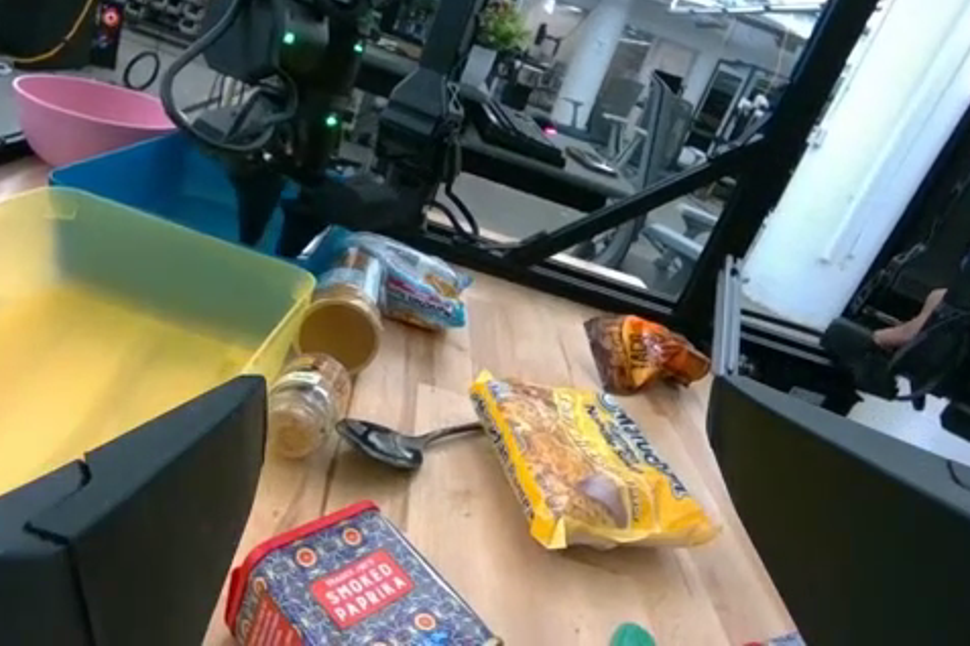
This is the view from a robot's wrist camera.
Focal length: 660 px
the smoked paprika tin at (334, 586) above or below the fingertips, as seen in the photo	below
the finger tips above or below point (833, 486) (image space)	above
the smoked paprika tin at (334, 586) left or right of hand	left
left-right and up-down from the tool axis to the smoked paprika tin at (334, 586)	4.6 cm left, 12.9 cm down
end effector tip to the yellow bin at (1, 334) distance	37.1 cm
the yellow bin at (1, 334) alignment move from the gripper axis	25.9 cm left, 9.8 cm down
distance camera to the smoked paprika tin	23.9 cm
